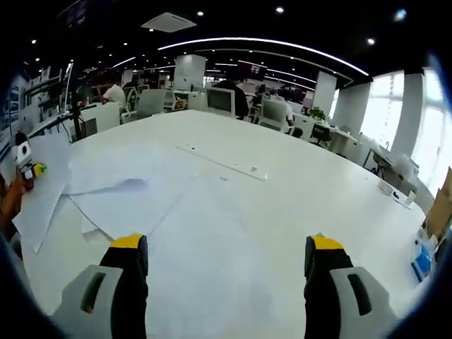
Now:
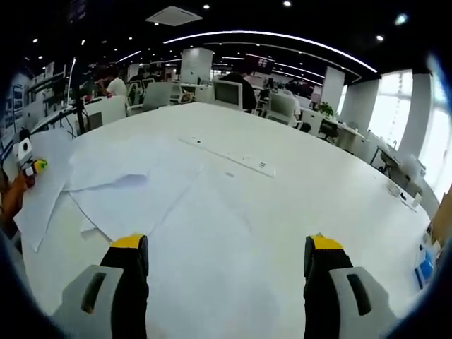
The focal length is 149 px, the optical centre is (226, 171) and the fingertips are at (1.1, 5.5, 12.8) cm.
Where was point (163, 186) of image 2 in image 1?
[161, 190]
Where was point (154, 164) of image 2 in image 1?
[150, 170]
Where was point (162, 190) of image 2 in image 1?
[160, 194]
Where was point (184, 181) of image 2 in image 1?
[180, 186]
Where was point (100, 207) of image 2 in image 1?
[102, 210]
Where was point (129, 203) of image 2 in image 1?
[129, 206]
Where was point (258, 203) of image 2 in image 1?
[250, 205]
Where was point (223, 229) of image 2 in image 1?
[218, 229]
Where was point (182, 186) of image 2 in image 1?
[179, 190]
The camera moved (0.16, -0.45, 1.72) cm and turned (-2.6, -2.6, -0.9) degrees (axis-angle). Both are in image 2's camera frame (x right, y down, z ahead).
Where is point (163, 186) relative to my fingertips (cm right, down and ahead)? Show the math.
In image 1: (161, 190)
Lens distortion: small
Without the rotation = (161, 190) rotated by (2.6, 2.6, 0.9) degrees = (169, 182)
Parallax in x = 169 − 163 = 6 px, too small to triangulate
Depth by eye ≈ 26.1 cm
Right of the camera ≈ -11.7 cm
Down from the camera ≈ 2.8 cm
Offset = (right, down, depth) − fingertips = (-11.7, 2.8, 26.1) − (1.1, 5.5, 12.8) = (-12.8, -2.7, 13.3) cm
Between the fingers? no
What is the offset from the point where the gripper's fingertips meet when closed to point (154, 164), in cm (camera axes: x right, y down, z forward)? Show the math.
In image 1: (150, 170)
Lens distortion: small
Without the rotation = (150, 170) rotated by (2.6, 2.6, 0.9) degrees = (158, 162)
Parallax in x = 158 − 154 = 4 px, too small to triangulate
Depth by eye ≈ 31.5 cm
Right of the camera ≈ -16.6 cm
Down from the camera ≈ -1.7 cm
Offset = (right, down, depth) − fingertips = (-16.6, -1.7, 31.5) − (1.1, 5.5, 12.8) = (-17.7, -7.2, 18.7) cm
Between the fingers? no
